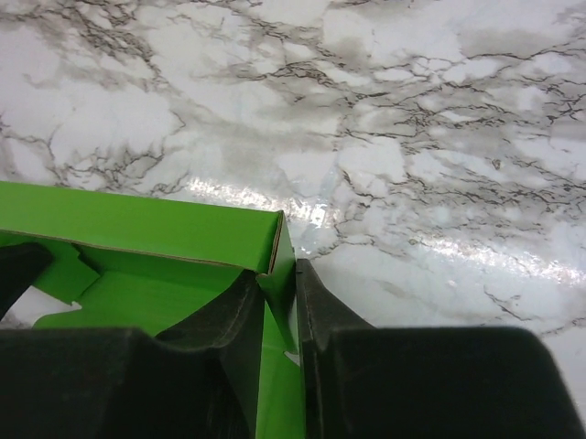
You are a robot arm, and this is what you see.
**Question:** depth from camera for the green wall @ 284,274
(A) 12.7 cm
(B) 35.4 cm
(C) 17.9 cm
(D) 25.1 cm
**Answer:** A

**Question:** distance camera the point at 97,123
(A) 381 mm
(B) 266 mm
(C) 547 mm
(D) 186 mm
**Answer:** B

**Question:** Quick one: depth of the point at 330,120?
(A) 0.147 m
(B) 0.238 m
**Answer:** B

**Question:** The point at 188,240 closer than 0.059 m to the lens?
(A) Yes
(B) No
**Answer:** B

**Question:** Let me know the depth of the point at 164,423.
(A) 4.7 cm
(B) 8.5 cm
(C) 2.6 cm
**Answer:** A

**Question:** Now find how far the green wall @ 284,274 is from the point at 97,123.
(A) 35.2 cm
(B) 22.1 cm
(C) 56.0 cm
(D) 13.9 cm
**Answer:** B

